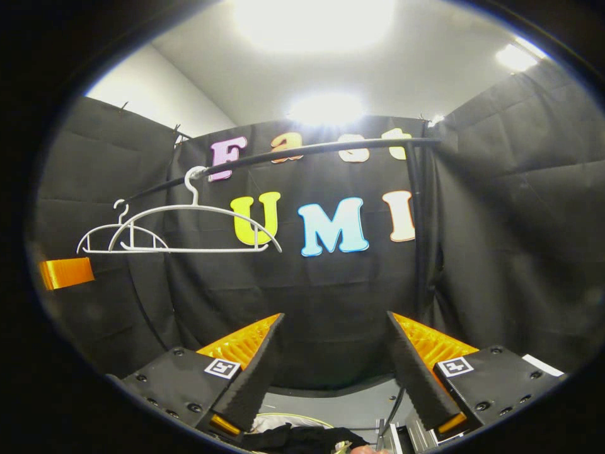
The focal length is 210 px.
How far away does pixel (308, 344) sit from the point where this was shot?
Roughly 87.2 centimeters from the viewpoint.
Relative to the camera, is pixel (470, 192) nearer than pixel (432, 270)? (yes/no)
yes
Give me the depth of pixel (448, 170).
Roughly 82.0 centimeters from the viewpoint.
I'm trying to figure out how much farther back pixel (181, 224) is than pixel (303, 351). Any idea?
19.1 centimeters behind.
How far does the camera sit from pixel (382, 178)?
Looks like 98.2 centimeters.
